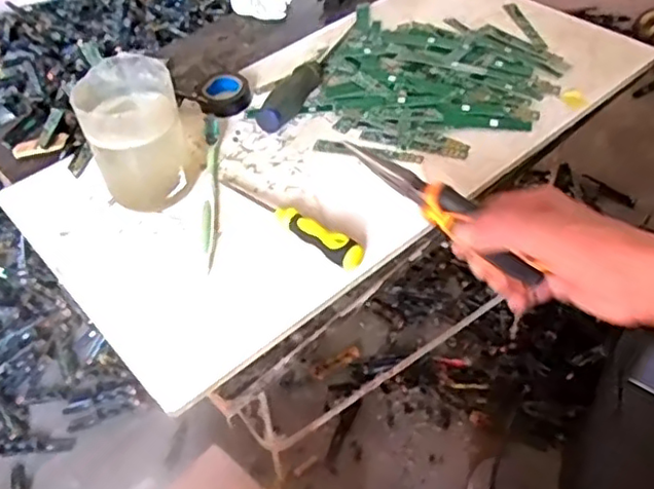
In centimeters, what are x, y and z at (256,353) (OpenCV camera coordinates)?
(-4.9, 7.7, 46.1)

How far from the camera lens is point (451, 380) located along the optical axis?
2.976 feet

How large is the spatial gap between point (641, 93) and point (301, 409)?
2.779 ft

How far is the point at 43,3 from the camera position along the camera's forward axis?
150.5 centimetres

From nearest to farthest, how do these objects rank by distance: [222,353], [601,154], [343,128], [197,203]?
[222,353], [197,203], [343,128], [601,154]

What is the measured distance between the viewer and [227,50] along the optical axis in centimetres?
72.3

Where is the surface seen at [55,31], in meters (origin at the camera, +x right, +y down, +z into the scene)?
(-0.602, -0.472, 1.456)

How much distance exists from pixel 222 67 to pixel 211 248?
0.262m

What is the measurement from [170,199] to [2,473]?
533 millimetres

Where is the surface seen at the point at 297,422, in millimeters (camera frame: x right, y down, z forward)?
(-40, 241, 888)

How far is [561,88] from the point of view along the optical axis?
2.052 feet

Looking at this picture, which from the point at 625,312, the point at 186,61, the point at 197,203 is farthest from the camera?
the point at 186,61

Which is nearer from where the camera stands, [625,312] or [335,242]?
[625,312]

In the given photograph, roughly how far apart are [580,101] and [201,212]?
36.0cm

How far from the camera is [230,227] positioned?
53.3cm

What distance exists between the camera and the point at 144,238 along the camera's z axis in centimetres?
53.2

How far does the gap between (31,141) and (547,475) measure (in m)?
0.693

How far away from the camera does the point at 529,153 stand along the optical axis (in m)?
0.580

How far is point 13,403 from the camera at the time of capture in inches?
35.87

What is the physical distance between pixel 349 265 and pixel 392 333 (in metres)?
0.508

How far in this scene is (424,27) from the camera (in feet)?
2.324

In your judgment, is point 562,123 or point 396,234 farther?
point 562,123

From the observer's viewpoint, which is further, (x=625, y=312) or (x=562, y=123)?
(x=562, y=123)
